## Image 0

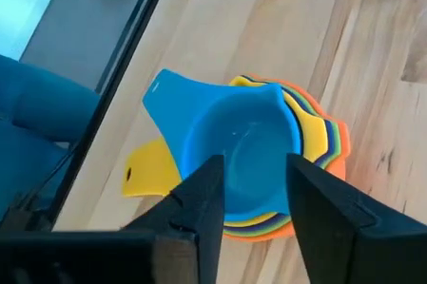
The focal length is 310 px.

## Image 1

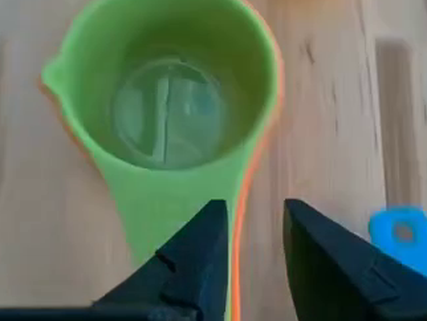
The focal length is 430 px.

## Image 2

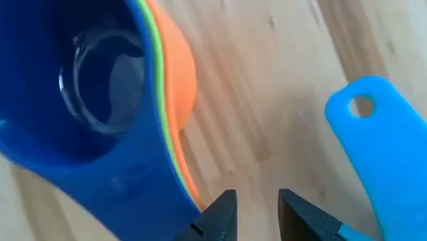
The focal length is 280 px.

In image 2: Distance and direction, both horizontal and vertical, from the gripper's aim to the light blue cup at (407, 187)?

right 5.8 cm and up 0.5 cm

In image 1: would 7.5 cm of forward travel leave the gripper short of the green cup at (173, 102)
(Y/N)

Y

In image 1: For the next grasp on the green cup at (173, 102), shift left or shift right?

left

